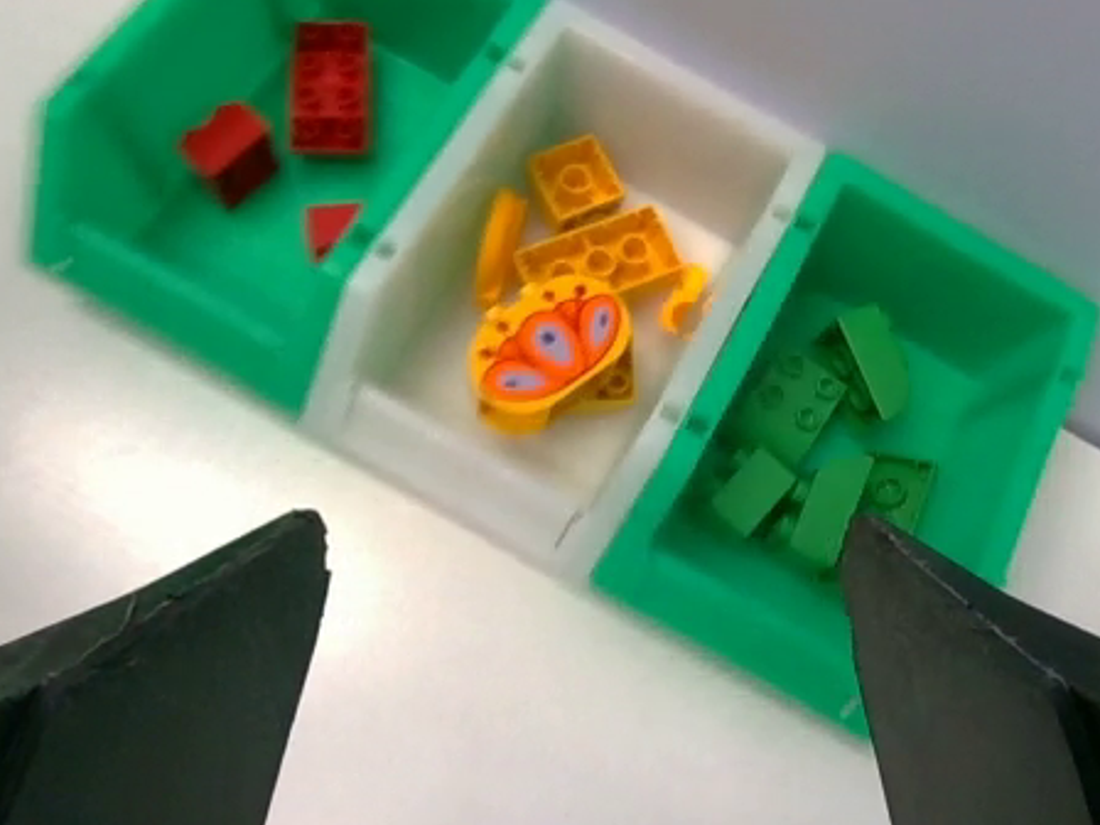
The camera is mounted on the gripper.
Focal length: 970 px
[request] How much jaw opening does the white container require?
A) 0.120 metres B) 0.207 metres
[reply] A) 0.120 metres
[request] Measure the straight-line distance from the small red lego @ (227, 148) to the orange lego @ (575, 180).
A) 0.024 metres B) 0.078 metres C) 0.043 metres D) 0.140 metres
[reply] D) 0.140 metres
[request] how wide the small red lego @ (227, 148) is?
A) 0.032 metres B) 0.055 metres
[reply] A) 0.032 metres
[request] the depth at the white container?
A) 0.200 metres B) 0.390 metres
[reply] B) 0.390 metres
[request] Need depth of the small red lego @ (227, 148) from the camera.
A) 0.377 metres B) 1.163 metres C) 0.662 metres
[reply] A) 0.377 metres
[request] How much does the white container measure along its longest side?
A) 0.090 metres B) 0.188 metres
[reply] B) 0.188 metres
